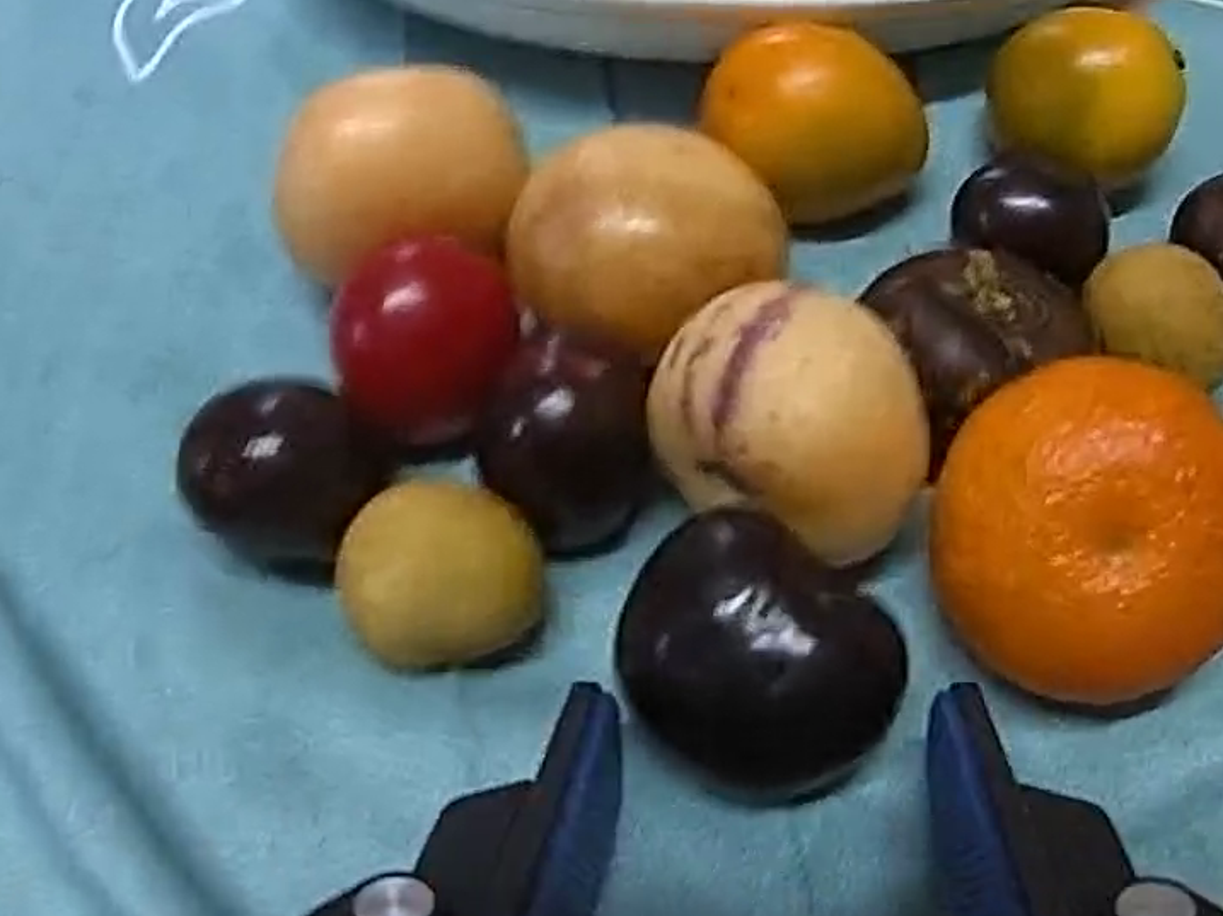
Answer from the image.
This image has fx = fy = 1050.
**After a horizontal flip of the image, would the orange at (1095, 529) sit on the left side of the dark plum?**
Yes

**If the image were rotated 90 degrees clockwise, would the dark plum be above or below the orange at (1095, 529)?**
Above

